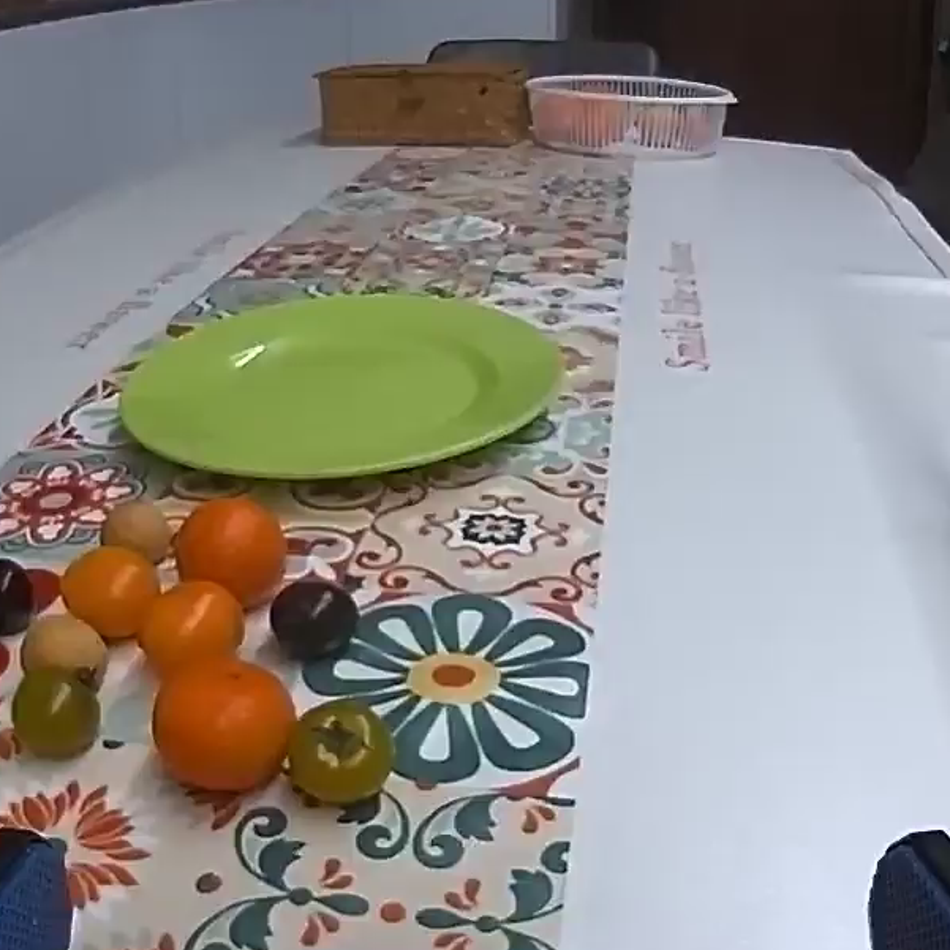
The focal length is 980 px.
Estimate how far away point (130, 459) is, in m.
0.44
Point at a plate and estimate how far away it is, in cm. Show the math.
Pixel: (381, 380)
Edges: (123, 396), (560, 376)
Span in the image = √((560 − 123)² + (396 − 376)²) = 437 px
Physical span ≈ 21.5 cm
Distance from the camera = focal length × physical span / span in the image = 980 × 21.5 / 437 = 48.2 cm
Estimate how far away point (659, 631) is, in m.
0.33
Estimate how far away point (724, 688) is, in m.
0.30
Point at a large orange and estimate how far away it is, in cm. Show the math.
Pixel: (223, 715)
Edges: (222, 659), (222, 791)
Span in the image = 791 − 659 = 132 px
Physical span ≈ 3.6 cm
Distance from the camera = focal length × physical span / span in the image = 980 × 3.6 / 132 = 26.7 cm
